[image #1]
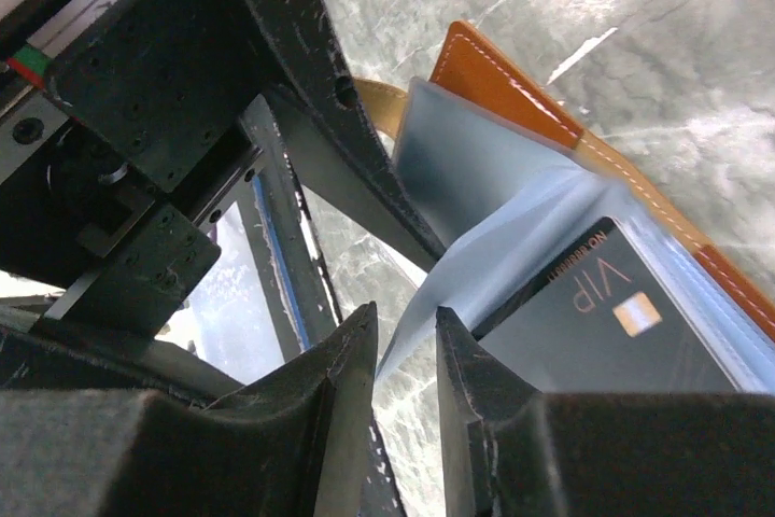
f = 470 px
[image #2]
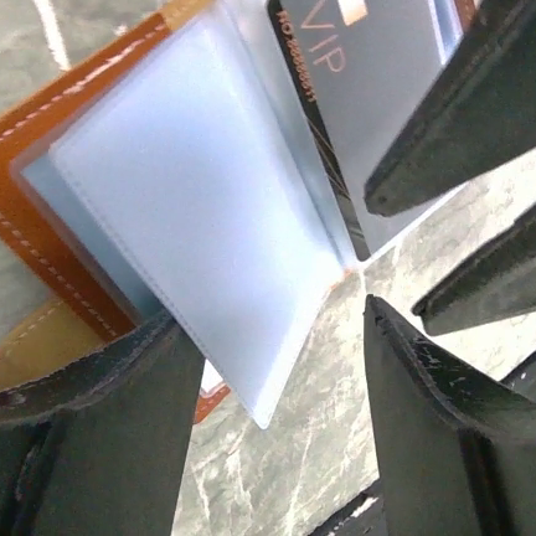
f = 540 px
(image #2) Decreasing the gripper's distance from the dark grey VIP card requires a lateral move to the right.
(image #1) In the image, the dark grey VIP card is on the right.
